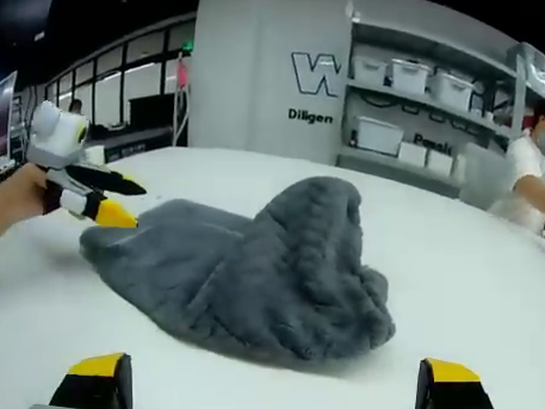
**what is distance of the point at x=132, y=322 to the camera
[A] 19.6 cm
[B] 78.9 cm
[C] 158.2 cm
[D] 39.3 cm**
A

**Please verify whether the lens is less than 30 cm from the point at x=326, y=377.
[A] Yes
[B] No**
A

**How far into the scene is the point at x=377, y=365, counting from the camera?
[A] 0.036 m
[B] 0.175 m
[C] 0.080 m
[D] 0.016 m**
B

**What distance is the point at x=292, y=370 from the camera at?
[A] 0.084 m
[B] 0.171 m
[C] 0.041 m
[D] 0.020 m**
B

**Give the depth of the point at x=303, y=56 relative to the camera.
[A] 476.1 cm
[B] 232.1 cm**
B

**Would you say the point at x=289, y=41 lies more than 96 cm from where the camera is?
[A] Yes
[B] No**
A

